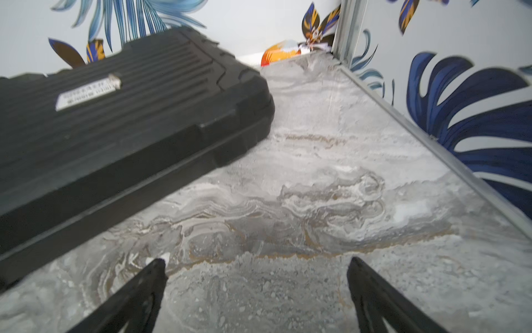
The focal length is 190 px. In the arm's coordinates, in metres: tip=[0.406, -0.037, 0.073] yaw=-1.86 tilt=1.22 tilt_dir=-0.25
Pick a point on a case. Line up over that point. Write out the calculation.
Case: pixel (115, 121)
Going straight down, the gripper lands at: (266, 295)
Gap right in the picture ≈ -0.128 m
Gap up in the picture ≈ 0.109 m
Picture right, in the arm's axes = (cos(yaw), sin(yaw)) = (cos(-1.86), sin(-1.86)) = (-0.285, -0.958)
Picture up, in the arm's axes = (-sin(yaw), cos(yaw)) = (0.958, -0.285)
Move = gap right × picture right + gap up × picture up = -0.128 × (-0.285, -0.958) + 0.109 × (0.958, -0.285) = (0.141, 0.092) m
Goal = tip + move = (0.406, -0.037) + (0.141, 0.092) = (0.547, 0.055) m
Distance to move = √(0.141² + 0.092²) = 0.168 m
Lined up to begin with (within 0.02 m)? 0.168 ≥ 0.02, so no
